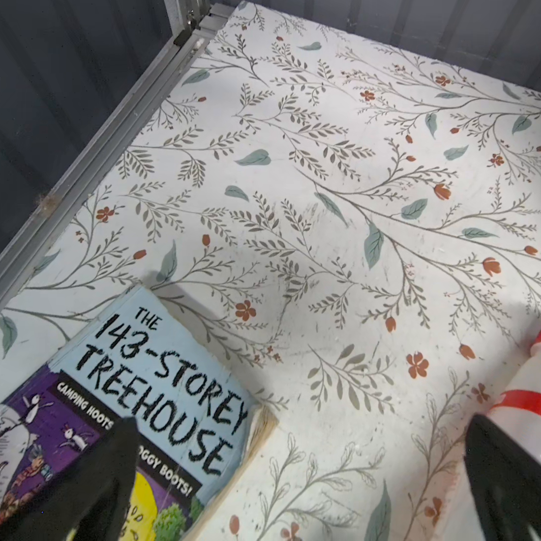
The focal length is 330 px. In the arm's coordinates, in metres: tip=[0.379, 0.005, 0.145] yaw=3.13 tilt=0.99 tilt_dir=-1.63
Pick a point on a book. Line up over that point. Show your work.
Book: at (134, 396)
Going straight down, the gripper lands at: (283, 444)
Gap right in the image ≈ -0.087 m
Gap up in the image ≈ 0.023 m
Image right, in the arm's axes = (cos(yaw), sin(yaw)) = (cos(3.13), sin(3.13)) = (-1.000, 0.012)
Image up, in the arm's axes = (-sin(yaw), cos(yaw)) = (-0.012, -1.000)
Move = gap right × image right + gap up × image up = -0.087 × (-1.000, 0.012) + 0.023 × (-0.012, -1.000) = (0.087, -0.024) m
Goal = tip + move = (0.379, 0.005) + (0.087, -0.024) = (0.466, -0.019) m
Length of the move = √(0.087² + (-0.024)²) = 0.090 m
Lined up before moving (within 0.02 m)? 0.090 ≥ 0.02, so no
